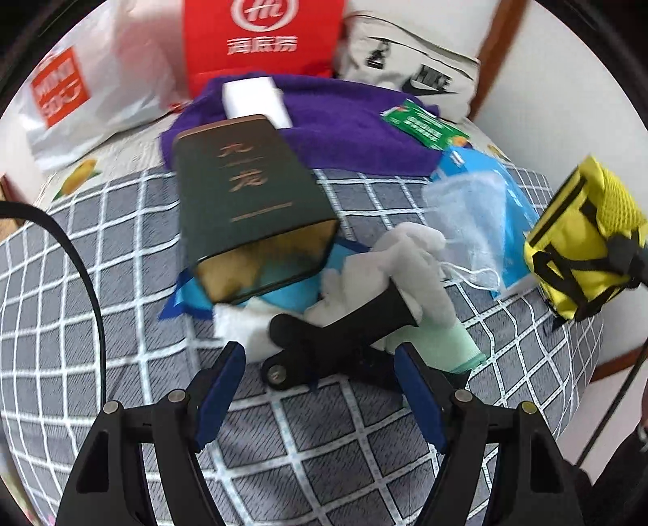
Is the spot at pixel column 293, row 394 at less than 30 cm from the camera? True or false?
true
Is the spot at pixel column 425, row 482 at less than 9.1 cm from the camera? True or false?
false
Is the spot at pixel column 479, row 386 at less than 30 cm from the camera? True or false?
true
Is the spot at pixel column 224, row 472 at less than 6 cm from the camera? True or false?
false
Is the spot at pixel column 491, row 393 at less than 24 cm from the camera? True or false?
true
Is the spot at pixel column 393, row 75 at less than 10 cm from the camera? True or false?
false
